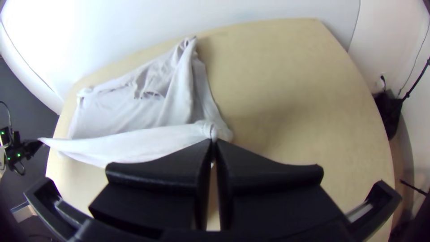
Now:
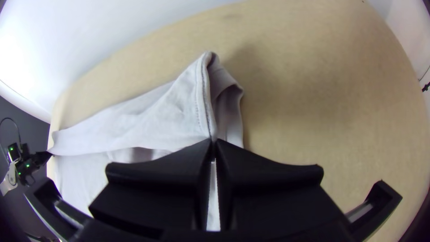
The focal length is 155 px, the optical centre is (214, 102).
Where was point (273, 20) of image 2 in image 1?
[244, 35]
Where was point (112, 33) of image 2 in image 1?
[146, 35]
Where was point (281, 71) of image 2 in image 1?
[242, 57]
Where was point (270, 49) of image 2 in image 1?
[239, 48]
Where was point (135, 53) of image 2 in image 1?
[163, 50]
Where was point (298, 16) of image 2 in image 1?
[259, 33]
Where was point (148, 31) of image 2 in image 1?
[171, 39]
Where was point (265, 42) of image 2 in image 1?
[237, 45]
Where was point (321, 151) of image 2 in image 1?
[259, 87]
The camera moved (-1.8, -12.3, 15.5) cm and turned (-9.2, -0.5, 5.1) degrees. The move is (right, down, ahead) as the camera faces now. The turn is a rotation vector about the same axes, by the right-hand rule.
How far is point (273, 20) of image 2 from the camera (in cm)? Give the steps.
Match in image 1: (244, 35)
Lens distortion: too large to triangulate
Depth by eye ≈ 18.3 cm
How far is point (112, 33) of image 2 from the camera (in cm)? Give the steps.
Match in image 1: (146, 35)
Lens distortion: too large to triangulate
Depth by eye ≈ 27.7 cm
